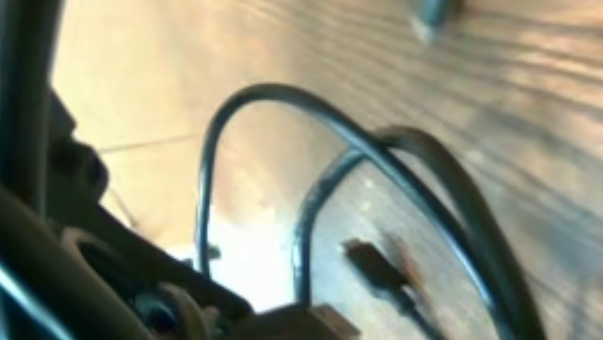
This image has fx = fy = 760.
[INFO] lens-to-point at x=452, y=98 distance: 18.1 centimeters
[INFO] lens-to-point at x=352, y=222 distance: 28.9 centimeters
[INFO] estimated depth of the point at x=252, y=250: 58.9 centimeters
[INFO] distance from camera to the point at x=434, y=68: 18.8 centimeters
